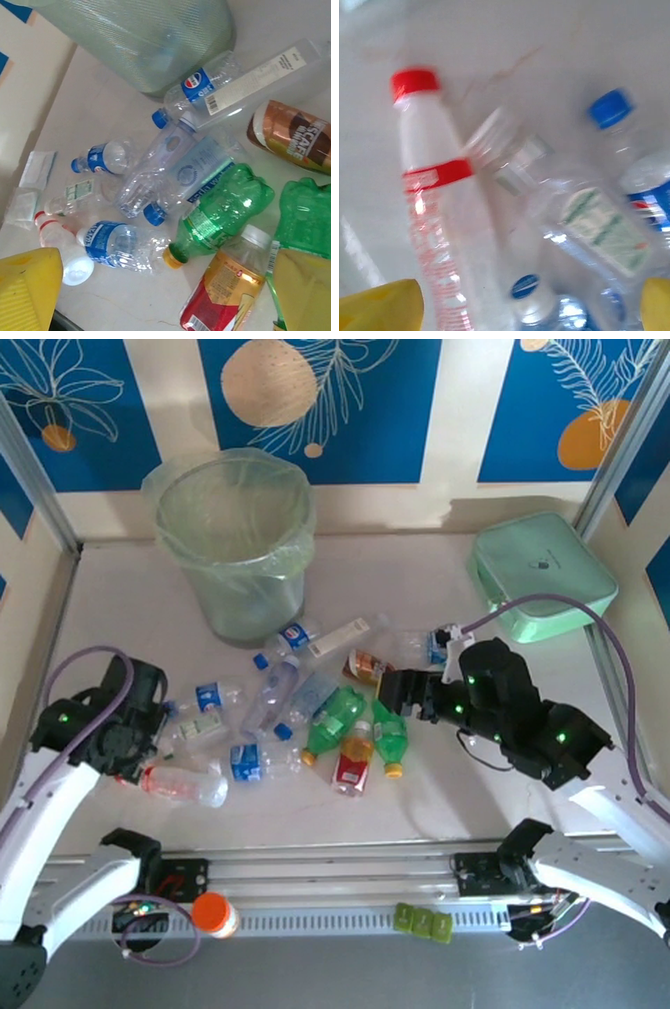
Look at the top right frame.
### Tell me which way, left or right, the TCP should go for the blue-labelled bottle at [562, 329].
right

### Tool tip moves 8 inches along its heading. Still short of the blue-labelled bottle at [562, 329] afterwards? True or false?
false

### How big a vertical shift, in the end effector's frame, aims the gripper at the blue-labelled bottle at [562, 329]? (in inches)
4.7 inches down

